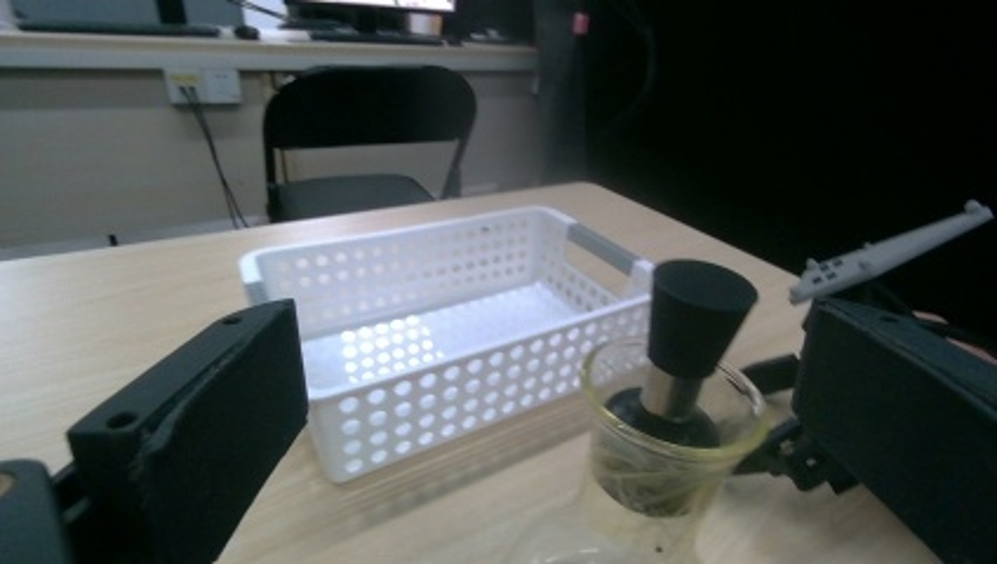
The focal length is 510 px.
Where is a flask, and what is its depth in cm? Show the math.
Location: (676, 407)
Edges: (586, 403), (737, 462)
Apparent span = √((737 − 586)² + (462 − 403)²) = 162 px
Physical span ≈ 4.2 cm
Distance = focal length × physical span ÷ apparent span = 510 × 4.2 ÷ 162 = 13.2 cm
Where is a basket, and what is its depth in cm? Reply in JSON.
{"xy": [454, 318], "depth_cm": 42.9}
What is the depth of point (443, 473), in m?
0.293
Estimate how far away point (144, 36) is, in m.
1.285
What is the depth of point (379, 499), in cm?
27.6
